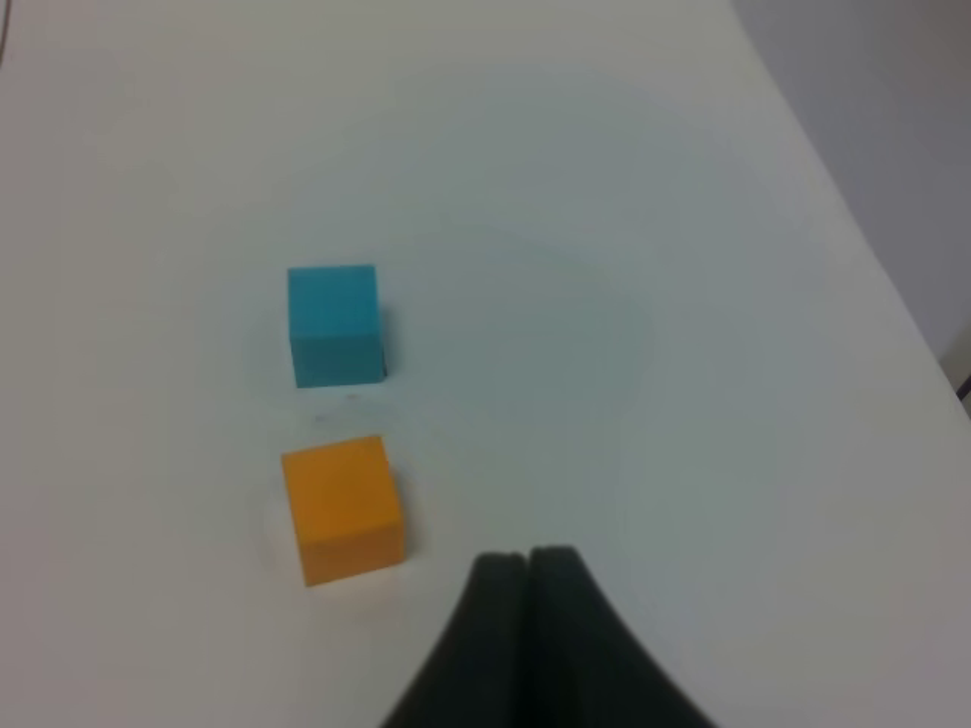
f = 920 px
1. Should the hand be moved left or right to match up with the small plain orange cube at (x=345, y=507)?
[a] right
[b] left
[b]
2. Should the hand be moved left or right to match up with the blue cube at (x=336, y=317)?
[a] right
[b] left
[b]
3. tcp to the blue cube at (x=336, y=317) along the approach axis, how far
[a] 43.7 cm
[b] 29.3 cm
[b]
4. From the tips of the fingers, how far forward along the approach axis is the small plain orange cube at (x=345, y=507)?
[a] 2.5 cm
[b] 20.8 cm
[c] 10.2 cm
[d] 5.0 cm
[b]
